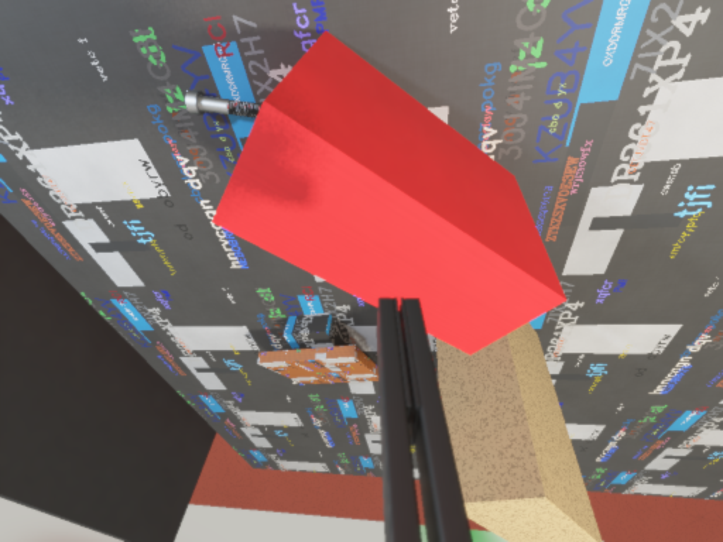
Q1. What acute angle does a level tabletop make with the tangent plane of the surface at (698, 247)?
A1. 0 deg

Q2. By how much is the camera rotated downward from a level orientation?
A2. 46 deg

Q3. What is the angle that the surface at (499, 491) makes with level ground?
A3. 90 deg

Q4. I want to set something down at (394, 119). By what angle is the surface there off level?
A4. 90 deg

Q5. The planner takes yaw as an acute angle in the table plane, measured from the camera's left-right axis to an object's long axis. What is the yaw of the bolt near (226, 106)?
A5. 5 deg

